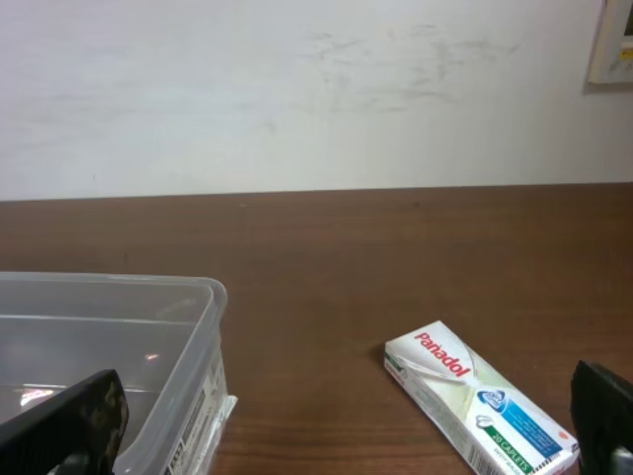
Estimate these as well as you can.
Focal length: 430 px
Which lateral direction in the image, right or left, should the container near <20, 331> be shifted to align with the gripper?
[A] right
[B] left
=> A
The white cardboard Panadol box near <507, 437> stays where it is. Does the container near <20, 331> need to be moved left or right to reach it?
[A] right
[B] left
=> A
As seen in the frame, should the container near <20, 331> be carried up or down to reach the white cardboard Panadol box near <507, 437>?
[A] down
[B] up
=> A
